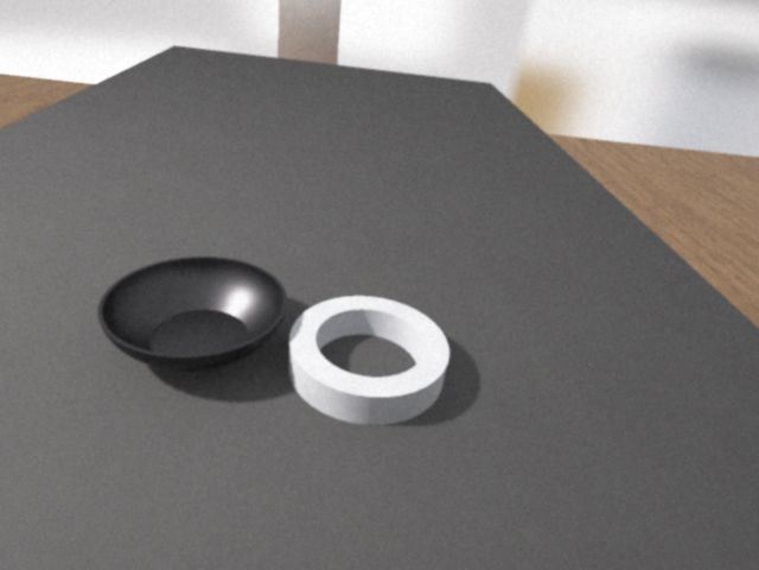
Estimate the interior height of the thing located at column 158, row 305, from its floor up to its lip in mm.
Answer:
32 millimeters
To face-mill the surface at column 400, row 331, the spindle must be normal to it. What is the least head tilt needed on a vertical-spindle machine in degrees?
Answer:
90 degrees
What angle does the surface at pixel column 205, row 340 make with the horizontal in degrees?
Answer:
0 degrees
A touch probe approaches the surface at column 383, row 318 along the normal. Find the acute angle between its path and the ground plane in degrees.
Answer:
1 degree
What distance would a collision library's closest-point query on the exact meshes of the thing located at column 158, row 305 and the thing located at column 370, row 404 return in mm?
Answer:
8 millimeters
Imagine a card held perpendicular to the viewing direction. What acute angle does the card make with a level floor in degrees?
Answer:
59 degrees
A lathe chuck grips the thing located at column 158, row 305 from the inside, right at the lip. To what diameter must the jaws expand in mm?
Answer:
117 millimeters
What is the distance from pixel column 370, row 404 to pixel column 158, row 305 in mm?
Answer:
183 millimeters
